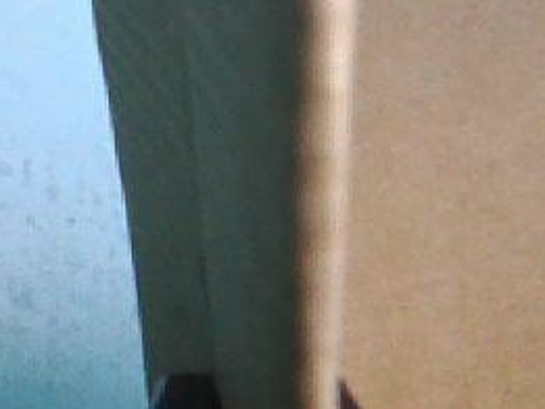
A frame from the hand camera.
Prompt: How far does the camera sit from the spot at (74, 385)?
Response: 12.6 inches

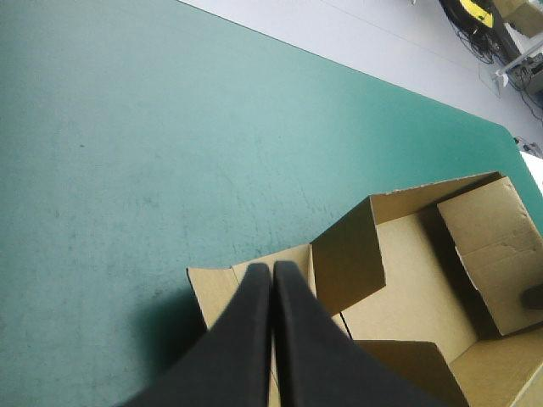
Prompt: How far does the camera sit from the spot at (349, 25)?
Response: 98.5 inches

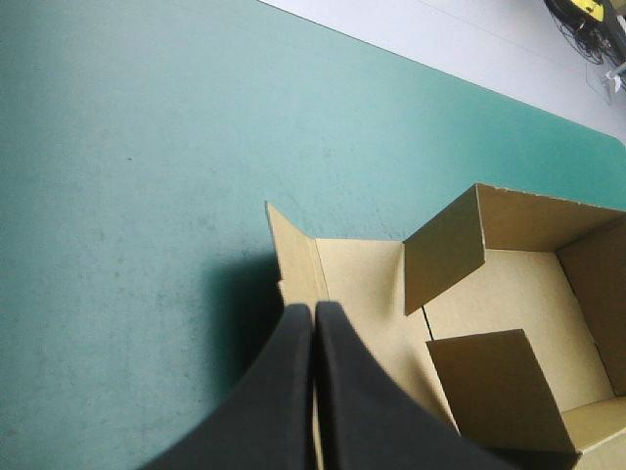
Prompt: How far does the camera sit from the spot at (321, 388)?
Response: 4.0 inches

